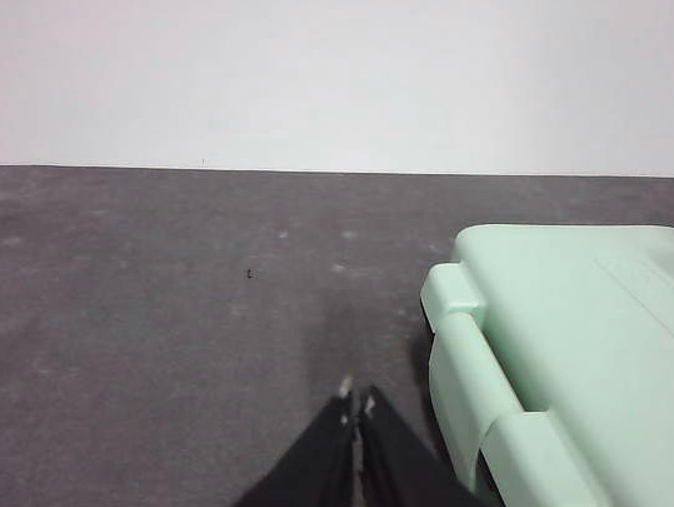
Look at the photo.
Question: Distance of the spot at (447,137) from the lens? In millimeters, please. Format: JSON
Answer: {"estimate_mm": 727}

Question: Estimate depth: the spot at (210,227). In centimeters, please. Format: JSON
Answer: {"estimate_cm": 55.4}

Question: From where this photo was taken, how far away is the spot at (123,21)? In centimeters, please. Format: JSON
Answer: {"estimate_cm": 63.9}

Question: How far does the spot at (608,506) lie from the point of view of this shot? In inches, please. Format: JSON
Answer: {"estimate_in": 6.8}

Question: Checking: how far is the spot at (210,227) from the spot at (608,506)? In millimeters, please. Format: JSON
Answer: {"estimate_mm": 446}

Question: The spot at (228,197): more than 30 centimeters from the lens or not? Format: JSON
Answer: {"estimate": true}

